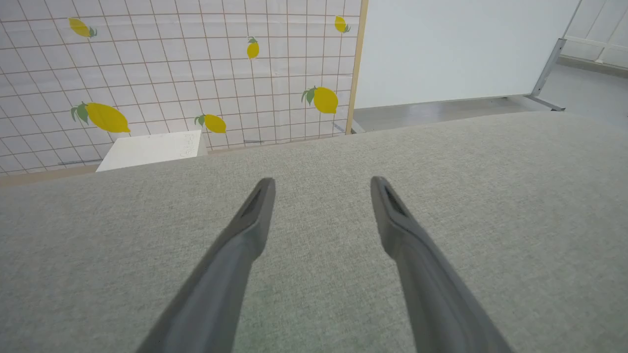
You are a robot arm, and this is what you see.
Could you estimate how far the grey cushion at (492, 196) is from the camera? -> 191mm
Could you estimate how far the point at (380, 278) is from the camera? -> 134mm
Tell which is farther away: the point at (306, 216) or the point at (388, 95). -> the point at (388, 95)
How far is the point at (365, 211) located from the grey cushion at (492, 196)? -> 108mm
